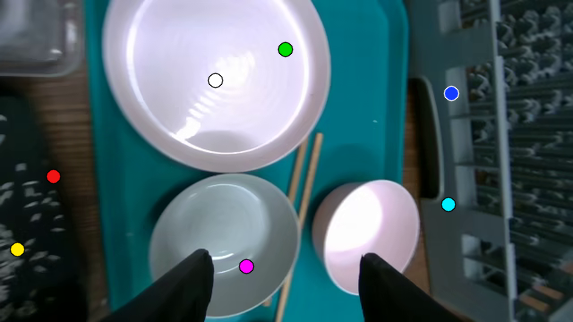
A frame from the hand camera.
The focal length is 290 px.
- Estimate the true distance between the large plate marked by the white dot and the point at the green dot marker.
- 0.072 meters
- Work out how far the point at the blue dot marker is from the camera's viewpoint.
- 0.305 meters
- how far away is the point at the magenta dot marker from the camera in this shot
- 0.281 meters
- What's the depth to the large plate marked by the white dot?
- 0.253 meters
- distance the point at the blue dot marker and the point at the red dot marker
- 0.371 meters
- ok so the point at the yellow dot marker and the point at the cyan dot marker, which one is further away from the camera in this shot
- the point at the cyan dot marker
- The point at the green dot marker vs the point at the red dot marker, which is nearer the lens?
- the point at the red dot marker
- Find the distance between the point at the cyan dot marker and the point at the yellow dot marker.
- 0.414 meters
